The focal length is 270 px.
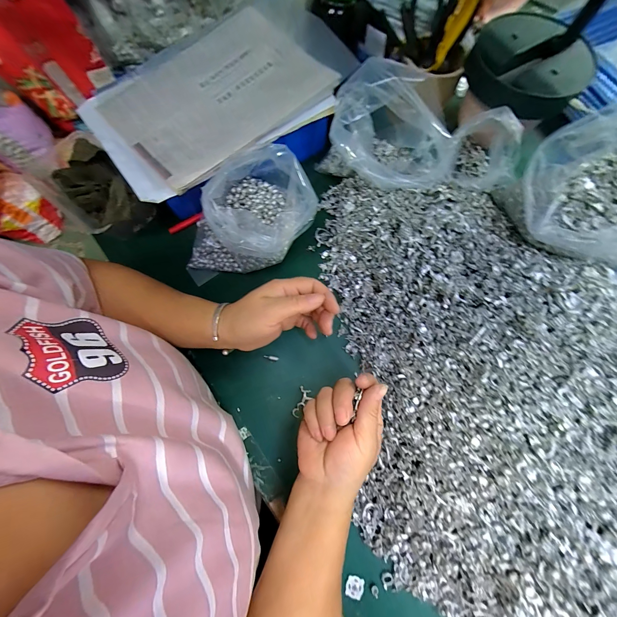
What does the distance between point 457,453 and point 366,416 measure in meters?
0.113

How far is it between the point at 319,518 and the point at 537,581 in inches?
7.53

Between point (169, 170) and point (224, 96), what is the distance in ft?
0.460

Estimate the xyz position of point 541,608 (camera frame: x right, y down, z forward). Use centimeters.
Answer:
(19.3, 24.8, 22.2)

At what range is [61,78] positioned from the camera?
4.011 ft

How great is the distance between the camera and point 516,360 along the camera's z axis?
277 millimetres

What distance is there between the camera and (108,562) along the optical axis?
0.462 ft

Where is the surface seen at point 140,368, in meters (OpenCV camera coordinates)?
(-0.141, 0.050, 0.225)

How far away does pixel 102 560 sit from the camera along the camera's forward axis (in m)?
0.140

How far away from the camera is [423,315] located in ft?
1.085

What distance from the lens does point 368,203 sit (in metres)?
0.393

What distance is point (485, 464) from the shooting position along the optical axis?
26.0cm

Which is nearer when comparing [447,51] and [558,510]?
[558,510]

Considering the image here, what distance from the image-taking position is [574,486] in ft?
0.761

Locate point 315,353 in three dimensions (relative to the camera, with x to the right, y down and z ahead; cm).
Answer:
(1.0, 6.1, 36.8)

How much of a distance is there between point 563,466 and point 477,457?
6.6cm

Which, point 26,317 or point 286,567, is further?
point 286,567

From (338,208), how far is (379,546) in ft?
1.452

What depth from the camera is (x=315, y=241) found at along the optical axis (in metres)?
0.419

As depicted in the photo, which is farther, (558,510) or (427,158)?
(427,158)

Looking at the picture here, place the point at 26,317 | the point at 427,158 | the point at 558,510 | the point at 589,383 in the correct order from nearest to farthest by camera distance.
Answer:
the point at 26,317 → the point at 558,510 → the point at 589,383 → the point at 427,158

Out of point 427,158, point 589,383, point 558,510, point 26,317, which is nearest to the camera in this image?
point 26,317

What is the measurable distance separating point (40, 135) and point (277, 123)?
165.8 cm
